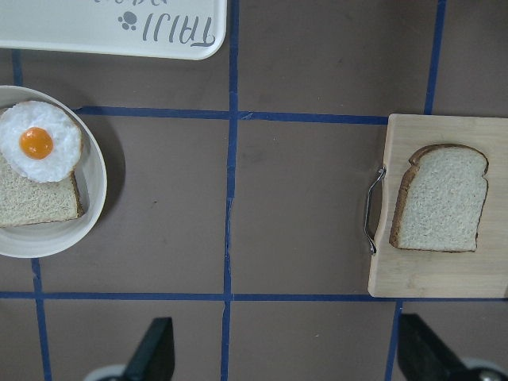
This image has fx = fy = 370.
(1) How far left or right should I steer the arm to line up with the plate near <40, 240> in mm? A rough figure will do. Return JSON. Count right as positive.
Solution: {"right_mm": -273}
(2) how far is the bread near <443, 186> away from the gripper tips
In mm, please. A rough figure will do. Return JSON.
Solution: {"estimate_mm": 360}
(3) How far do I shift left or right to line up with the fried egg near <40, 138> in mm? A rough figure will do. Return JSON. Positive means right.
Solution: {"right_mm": -248}
